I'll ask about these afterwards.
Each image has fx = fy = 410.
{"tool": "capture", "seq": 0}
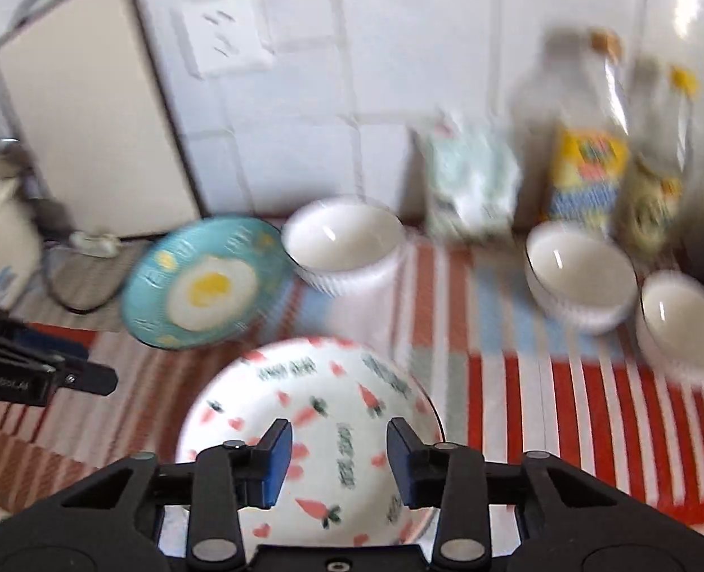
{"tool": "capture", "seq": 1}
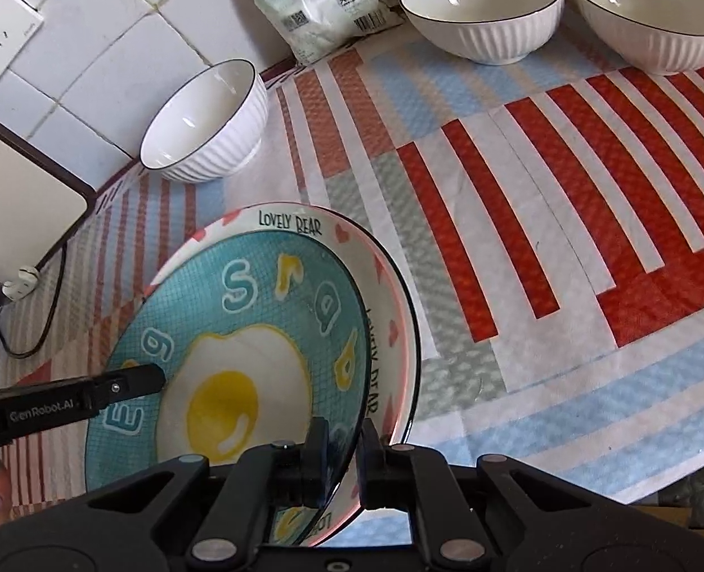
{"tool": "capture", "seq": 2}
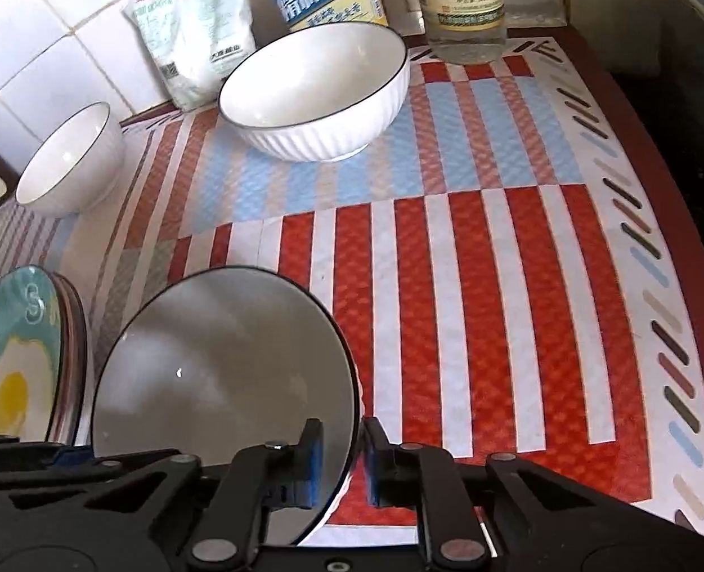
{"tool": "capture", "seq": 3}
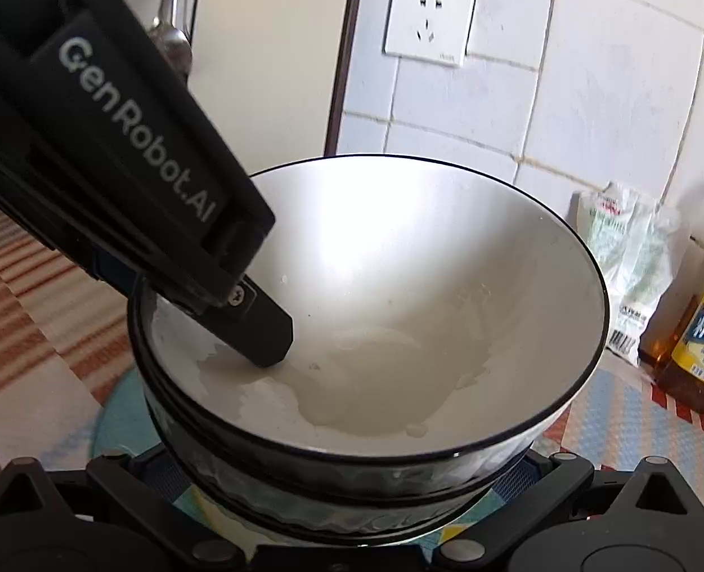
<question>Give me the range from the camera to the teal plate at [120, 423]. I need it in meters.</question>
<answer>Close to 0.168 m.</answer>
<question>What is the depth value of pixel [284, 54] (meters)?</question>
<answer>The depth is 0.445 m.</answer>
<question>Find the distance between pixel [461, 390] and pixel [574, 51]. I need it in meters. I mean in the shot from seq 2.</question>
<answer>My estimate is 0.298 m.</answer>
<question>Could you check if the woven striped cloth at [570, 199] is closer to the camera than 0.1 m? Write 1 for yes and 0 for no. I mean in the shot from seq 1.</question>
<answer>0</answer>
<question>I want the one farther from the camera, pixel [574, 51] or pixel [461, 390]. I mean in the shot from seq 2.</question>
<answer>Pixel [574, 51] is more distant.</answer>
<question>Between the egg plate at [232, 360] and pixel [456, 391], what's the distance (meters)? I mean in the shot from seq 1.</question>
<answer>0.116 m</answer>
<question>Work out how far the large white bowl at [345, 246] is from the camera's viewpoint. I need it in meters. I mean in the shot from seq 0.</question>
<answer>Around 0.449 m.</answer>
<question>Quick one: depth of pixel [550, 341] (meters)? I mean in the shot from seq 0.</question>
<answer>0.374 m from the camera.</answer>
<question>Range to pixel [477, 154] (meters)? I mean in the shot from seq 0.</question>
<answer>Looks like 0.425 m.</answer>
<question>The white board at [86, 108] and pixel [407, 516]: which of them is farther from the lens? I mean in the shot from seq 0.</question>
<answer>The white board at [86, 108] sits farther back.</answer>
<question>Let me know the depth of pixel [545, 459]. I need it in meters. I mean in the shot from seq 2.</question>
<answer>0.155 m.</answer>
